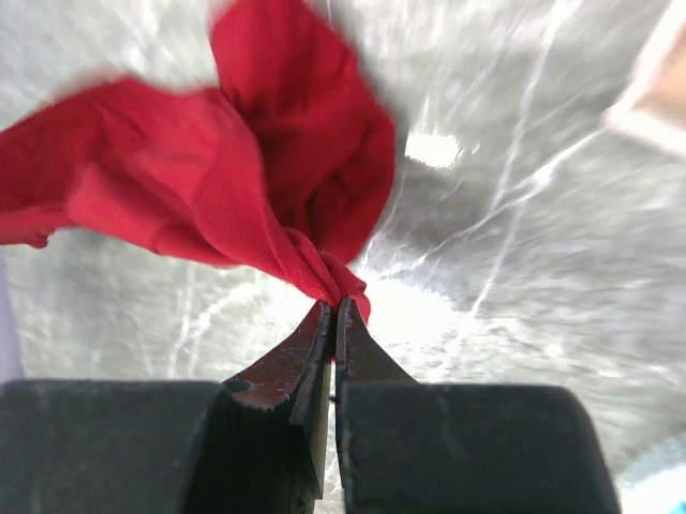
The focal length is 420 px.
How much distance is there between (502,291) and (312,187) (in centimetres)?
17.8

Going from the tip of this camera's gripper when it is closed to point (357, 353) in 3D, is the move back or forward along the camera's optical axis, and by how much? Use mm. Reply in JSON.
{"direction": "back", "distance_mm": 55}

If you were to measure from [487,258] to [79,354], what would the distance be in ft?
1.886

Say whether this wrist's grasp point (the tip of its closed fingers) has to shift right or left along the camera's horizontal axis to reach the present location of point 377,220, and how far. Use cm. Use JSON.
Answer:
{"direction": "right", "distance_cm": 2.7}

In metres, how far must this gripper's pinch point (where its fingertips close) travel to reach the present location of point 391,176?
0.222

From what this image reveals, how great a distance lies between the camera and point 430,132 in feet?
1.121

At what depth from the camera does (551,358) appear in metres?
0.338

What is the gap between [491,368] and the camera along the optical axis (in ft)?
1.179

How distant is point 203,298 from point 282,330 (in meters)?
0.107

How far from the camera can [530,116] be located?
0.310m

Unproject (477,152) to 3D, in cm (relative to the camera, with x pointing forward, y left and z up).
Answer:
(33.0, -9.9, 8.0)

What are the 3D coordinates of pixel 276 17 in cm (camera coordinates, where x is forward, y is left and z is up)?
(33.8, 6.1, 19.2)

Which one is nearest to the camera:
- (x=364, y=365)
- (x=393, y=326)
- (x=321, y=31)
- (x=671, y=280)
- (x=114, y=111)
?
(x=364, y=365)

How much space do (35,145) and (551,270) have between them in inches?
19.88

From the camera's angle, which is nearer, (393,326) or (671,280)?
(671,280)

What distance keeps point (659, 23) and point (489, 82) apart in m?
0.108

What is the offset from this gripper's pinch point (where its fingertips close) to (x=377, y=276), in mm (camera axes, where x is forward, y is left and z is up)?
(236, -29, -1)

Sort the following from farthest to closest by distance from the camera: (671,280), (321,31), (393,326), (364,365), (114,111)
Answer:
(114,111)
(393,326)
(321,31)
(671,280)
(364,365)

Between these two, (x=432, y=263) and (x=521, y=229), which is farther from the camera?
(x=432, y=263)

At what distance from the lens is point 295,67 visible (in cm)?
34.7

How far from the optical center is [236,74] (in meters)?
0.345

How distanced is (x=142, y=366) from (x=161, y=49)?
382 millimetres

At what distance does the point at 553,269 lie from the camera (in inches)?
12.77

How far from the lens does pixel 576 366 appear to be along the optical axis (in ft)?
1.088

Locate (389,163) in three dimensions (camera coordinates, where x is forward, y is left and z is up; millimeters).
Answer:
(349, -31, 76)

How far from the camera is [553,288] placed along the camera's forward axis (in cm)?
32.7
